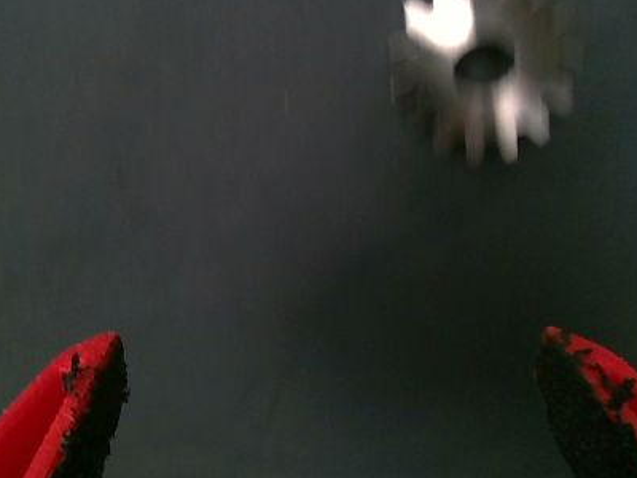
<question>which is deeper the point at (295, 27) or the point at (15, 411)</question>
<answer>The point at (295, 27).</answer>
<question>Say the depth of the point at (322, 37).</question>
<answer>About 0.191 m.</answer>
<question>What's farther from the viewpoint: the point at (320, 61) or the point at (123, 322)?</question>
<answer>The point at (123, 322).</answer>
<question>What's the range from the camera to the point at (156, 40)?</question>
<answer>About 0.196 m.</answer>
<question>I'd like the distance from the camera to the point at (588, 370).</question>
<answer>About 0.087 m.</answer>
